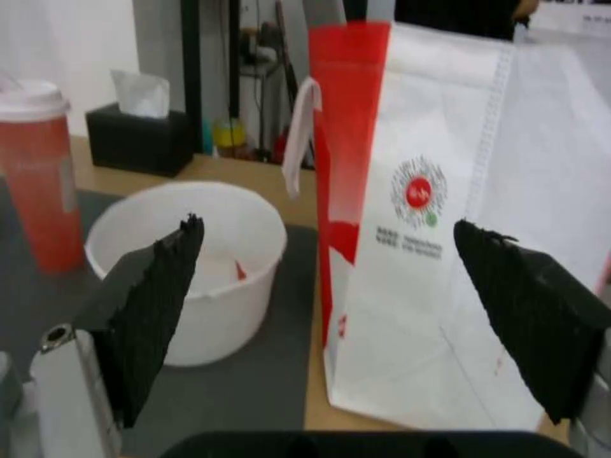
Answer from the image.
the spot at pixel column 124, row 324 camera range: 7 centimeters
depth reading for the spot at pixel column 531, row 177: 24 centimeters
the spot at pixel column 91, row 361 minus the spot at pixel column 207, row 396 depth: -27 centimeters
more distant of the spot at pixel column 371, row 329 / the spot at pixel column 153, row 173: the spot at pixel column 153, row 173
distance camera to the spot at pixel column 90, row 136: 71 centimeters
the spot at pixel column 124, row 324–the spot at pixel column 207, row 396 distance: 30 centimeters
